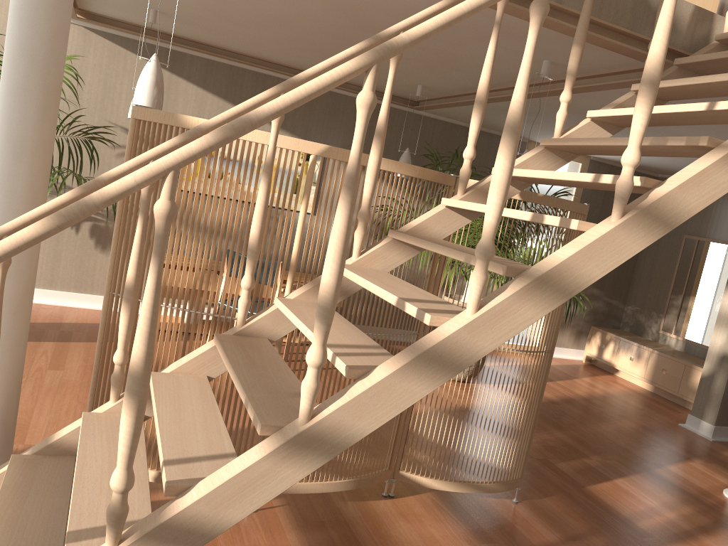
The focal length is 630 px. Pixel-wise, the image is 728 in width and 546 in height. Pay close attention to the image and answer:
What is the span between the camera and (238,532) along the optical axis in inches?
103

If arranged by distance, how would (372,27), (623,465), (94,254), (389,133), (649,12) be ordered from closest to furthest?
1. (649,12)
2. (372,27)
3. (623,465)
4. (94,254)
5. (389,133)

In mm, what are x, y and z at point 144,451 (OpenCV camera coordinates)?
(-727, 590, 2089)

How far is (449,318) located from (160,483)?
164cm

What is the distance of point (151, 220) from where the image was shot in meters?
2.59

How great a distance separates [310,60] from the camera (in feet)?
17.5

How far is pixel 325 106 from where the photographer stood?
6066 mm

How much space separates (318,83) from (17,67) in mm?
1416

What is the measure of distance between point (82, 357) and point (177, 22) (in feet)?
8.58

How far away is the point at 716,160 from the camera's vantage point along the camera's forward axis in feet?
6.30

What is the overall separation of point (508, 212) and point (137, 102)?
1.89m

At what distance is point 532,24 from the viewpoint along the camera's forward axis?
1.64m

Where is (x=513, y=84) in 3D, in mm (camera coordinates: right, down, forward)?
(1106, -1395, 4659)

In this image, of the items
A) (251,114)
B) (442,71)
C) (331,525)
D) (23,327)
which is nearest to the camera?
(251,114)

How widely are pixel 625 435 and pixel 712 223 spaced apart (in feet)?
10.3

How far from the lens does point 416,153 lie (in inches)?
256

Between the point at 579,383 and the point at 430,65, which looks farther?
the point at 579,383

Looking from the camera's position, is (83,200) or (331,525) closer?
(83,200)

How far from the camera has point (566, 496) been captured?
3646 millimetres

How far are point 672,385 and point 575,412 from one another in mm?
1693

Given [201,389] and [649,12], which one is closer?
[201,389]

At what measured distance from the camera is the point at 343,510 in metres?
2.98

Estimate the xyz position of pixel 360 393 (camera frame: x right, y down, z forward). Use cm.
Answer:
(-1, 31, 163)
